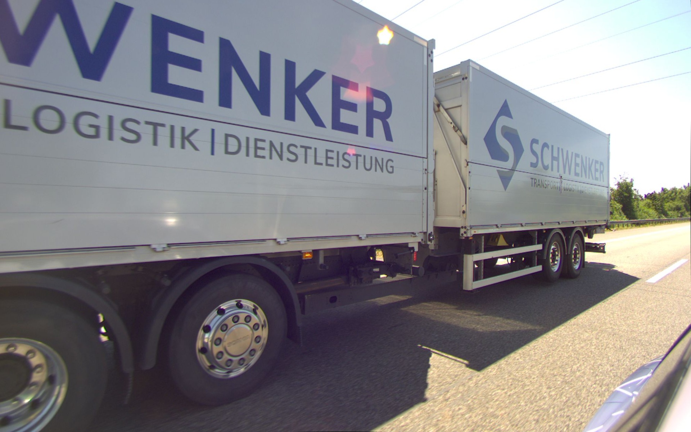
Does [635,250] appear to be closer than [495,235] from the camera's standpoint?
No

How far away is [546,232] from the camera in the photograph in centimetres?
722

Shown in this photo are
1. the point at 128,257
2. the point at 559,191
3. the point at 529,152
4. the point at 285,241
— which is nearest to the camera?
the point at 128,257

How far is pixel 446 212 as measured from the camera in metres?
4.90

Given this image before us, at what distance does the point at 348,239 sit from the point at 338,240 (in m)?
0.12

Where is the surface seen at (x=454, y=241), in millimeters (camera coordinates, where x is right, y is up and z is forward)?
(1840, -458, 5804)

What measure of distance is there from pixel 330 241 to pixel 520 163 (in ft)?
14.2

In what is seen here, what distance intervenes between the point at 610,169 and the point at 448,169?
7.77 metres

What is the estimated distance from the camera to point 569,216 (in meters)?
7.57

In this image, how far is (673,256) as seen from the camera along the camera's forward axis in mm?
11982

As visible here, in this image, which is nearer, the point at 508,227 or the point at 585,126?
the point at 508,227

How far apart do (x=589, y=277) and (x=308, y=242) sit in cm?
788

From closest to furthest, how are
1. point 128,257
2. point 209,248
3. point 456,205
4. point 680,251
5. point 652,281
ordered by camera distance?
point 128,257 < point 209,248 < point 456,205 < point 652,281 < point 680,251

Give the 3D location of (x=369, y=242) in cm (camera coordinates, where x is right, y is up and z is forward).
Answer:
(29, -29, 357)

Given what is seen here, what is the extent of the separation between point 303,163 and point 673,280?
8953mm

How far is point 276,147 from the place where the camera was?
3.00 metres

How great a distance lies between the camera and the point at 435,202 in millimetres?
5871

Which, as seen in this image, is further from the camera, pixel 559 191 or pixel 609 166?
pixel 609 166

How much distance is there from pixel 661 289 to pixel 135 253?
349 inches

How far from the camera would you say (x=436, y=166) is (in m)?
5.86

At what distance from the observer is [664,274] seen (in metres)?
8.45

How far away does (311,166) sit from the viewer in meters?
3.20

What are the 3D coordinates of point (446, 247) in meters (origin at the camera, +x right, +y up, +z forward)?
(1.67, -0.54, 5.67)
